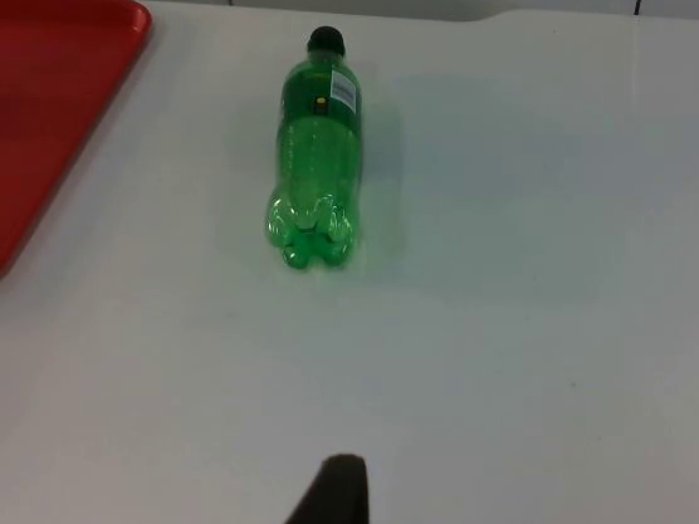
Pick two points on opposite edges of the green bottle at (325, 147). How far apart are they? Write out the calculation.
True size ≈ 5.9 cm
Endpoints: (277, 145), (361, 150)
Size in pixels = √((361 - 277)² + (150 - 145)²) = 84 px
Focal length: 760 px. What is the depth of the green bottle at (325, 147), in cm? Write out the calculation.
Distance from the camera = focal length · true size / size in pixels = 760 · 5.9 / 84 = 53.4 cm
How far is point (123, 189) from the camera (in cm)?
58.1
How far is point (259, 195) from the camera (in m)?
0.572
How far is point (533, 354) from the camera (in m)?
0.470
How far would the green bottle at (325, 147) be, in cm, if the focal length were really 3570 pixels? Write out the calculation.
Distance from the camera = focal length · true size / size in pixels = 3570 · 5.9 / 84 = 250.8 cm
